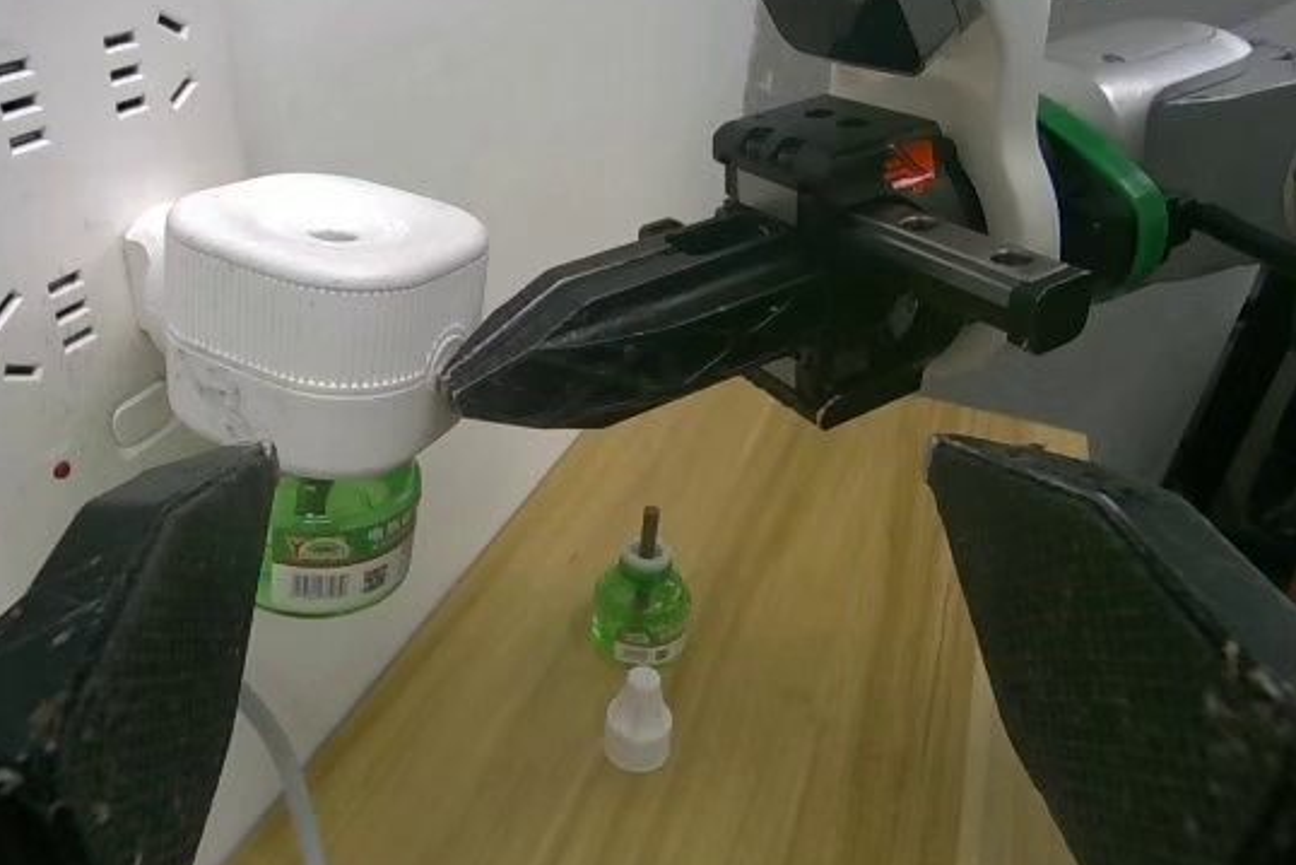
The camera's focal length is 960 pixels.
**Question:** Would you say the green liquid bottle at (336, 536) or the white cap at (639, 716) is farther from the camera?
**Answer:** The white cap.

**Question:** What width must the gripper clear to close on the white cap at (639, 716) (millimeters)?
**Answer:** ~25 mm.

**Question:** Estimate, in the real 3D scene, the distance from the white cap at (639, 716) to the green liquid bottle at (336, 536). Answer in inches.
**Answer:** ~9 in.

